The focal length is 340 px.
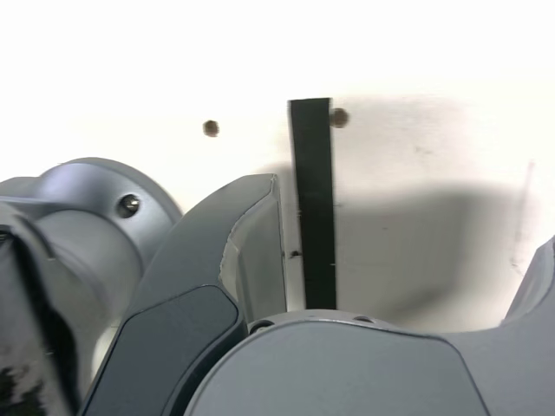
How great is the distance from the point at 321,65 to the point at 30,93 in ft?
0.511

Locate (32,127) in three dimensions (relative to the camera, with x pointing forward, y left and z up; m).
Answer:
(0.190, 0.137, 0.046)

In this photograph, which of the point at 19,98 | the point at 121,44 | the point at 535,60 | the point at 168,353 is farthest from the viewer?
the point at 19,98

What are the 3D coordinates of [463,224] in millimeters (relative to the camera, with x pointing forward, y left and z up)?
(174, -97, -8)

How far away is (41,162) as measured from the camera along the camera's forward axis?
0.198m

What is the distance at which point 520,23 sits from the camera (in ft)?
0.444

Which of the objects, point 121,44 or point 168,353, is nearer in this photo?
point 168,353

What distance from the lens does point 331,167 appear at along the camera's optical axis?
17.2 centimetres

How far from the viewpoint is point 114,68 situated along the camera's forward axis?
0.169 m

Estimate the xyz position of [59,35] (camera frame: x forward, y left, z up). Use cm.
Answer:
(16.6, 10.7, 8.6)

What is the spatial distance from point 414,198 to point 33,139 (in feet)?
0.701

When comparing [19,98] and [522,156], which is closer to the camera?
[522,156]

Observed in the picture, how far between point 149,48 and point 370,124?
0.368 feet

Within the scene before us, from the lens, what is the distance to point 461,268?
0.603 feet

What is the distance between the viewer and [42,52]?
0.562 feet

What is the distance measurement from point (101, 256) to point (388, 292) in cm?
15.7

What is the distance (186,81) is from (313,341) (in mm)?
146

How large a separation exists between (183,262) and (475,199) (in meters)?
0.149

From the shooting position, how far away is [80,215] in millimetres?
177

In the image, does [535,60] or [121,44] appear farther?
[121,44]

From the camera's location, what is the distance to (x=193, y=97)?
6.62 inches

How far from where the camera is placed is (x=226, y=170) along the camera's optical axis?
0.596 ft

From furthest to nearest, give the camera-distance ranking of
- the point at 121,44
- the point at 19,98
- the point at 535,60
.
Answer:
the point at 19,98, the point at 121,44, the point at 535,60
